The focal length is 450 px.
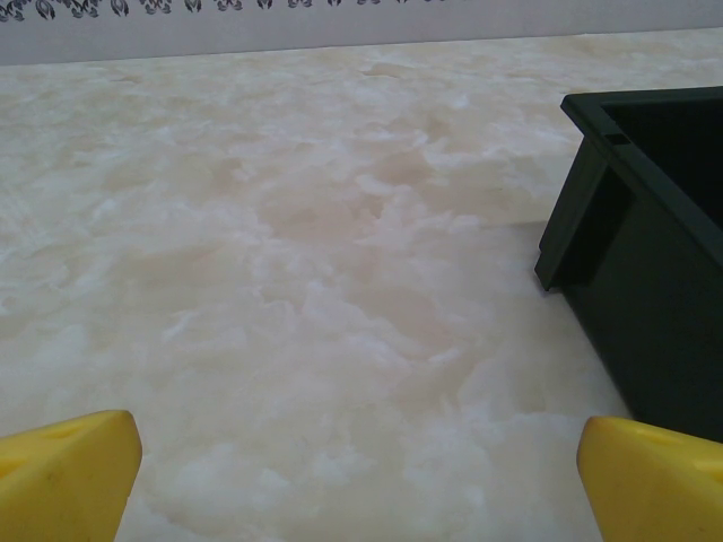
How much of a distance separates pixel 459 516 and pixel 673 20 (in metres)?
0.513

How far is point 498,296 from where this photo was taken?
0.209 metres

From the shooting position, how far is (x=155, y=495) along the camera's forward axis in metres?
0.151

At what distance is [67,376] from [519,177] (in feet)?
0.849

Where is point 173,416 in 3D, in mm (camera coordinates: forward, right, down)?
(171, -70, 55)

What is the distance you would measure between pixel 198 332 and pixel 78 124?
0.226m

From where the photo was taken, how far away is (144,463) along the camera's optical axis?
15.9 centimetres

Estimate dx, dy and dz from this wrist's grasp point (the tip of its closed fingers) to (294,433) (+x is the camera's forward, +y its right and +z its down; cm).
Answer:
(7.2, -2.3, 2.5)

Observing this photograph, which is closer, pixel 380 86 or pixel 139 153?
pixel 139 153

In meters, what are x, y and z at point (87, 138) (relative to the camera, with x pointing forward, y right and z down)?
(0.308, -0.187, -0.096)

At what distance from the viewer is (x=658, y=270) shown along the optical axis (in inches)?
5.58

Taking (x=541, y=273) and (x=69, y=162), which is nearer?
(x=541, y=273)

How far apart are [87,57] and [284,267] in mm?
328

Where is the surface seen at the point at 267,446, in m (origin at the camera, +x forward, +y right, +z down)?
(0.163, -0.032, 0.063)

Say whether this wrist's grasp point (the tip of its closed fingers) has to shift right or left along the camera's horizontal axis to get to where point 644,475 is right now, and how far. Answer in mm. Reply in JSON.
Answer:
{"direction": "right", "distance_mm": 48}

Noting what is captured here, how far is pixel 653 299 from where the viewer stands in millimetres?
146

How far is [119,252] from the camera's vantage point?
231 millimetres

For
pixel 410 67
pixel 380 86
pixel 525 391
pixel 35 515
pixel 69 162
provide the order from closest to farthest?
pixel 35 515, pixel 525 391, pixel 69 162, pixel 380 86, pixel 410 67

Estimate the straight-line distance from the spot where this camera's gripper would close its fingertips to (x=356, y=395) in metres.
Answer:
0.084

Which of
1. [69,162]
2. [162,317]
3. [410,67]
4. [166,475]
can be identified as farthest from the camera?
[410,67]

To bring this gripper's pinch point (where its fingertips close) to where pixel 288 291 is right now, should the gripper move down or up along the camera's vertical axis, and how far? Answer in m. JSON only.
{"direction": "up", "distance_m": 0.026}

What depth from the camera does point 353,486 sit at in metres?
0.153

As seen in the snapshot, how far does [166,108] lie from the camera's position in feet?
1.100

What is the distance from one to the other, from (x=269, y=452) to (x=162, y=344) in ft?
0.231

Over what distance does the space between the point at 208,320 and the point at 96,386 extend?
0.051 meters

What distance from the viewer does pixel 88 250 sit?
233 mm

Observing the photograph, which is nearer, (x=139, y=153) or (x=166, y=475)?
(x=166, y=475)
